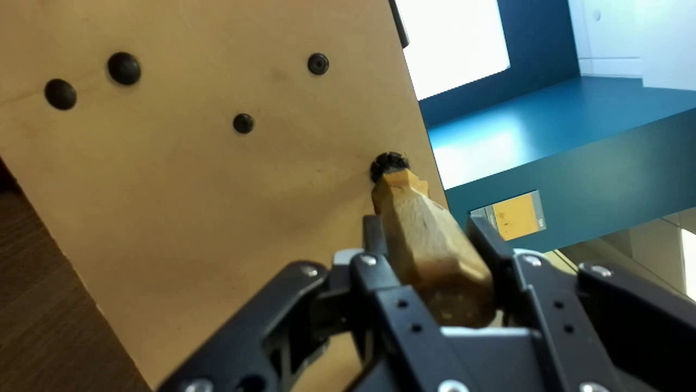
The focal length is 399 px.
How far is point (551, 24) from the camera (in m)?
3.316
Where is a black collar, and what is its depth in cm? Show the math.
Position in the image: (383, 165)
Opposite edges: (370, 172), (406, 156)
Apparent span = √((406 − 370)² + (172 − 156)²) = 39 px
Real span ≈ 2.9 cm
Distance from the camera = focal length × real span ÷ apparent span = 399 × 2.9 ÷ 39 = 29.7 cm
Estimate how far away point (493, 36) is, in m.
3.375
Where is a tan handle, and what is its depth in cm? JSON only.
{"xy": [437, 250], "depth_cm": 13.4}
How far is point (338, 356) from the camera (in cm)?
36.0
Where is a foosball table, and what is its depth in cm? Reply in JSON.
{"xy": [217, 218], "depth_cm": 31.1}
